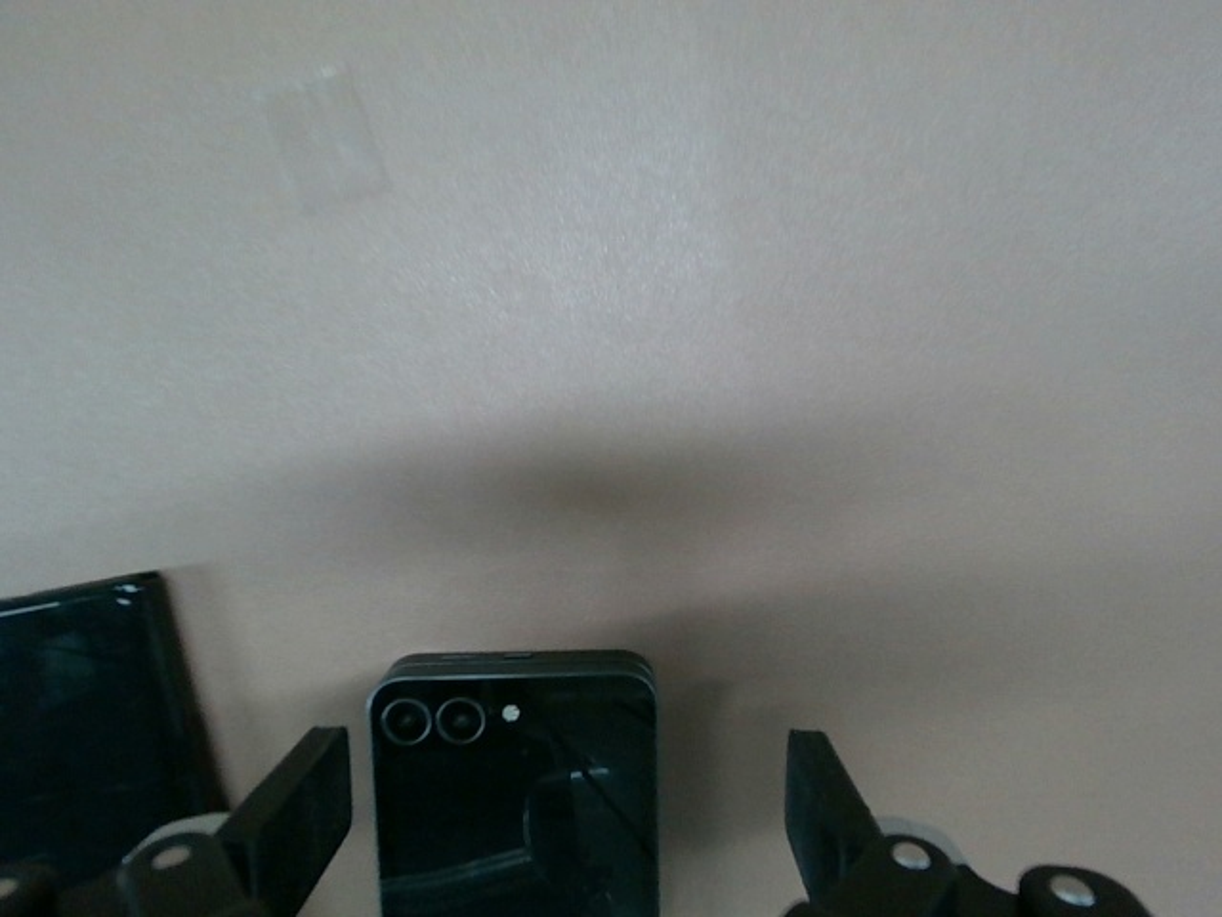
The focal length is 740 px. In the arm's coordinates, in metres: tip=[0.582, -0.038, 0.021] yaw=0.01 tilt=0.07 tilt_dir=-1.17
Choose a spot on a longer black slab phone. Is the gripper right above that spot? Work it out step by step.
Longer black slab phone: at (88, 715)
Spot straight below the gripper: (572, 725)
Offset right in the image ≈ -0.120 m
Offset up in the image ≈ 0.001 m
Image right, in the arm's axes = (cos(yaw), sin(yaw)) = (cos(0.01), sin(0.01)) = (1.000, 0.010)
Image up, in the arm's axes = (-sin(yaw), cos(yaw)) = (-0.010, 1.000)
Move = offset right × image right + offset up × image up = -0.120 × (1.000, 0.010) + 0.001 × (-0.010, 1.000) = (-0.120, 0.000) m
Goal = tip + move = (0.582, -0.038) + (-0.120, 0.000) = (0.462, -0.038) m
Length of the move = √((-0.120)² + 0.000²) = 0.120 m
Lined up (within 0.02 m)? 0.120 ≥ 0.02, so no
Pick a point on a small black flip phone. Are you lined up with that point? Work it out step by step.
Small black flip phone: at (512, 782)
Spot straight below the gripper: (572, 725)
Offset right in the image ≈ -0.014 m
Offset up in the image ≈ -0.013 m
Image right, in the arm's axes = (cos(yaw), sin(yaw)) = (cos(0.01), sin(0.01)) = (1.000, 0.010)
Image up, in the arm's axes = (-sin(yaw), cos(yaw)) = (-0.010, 1.000)
Move = offset right × image right + offset up × image up = -0.014 × (1.000, 0.010) + (-0.013) × (-0.010, 1.000) = (-0.014, -0.013) m
Goal = tip + move = (0.582, -0.038) + (-0.014, -0.013) = (0.568, -0.051) m
Length of the move = √((-0.014)² + (-0.013)²) = 0.019 m
Lined up (within 0.02 m)? 0.019 < 0.02, so yes
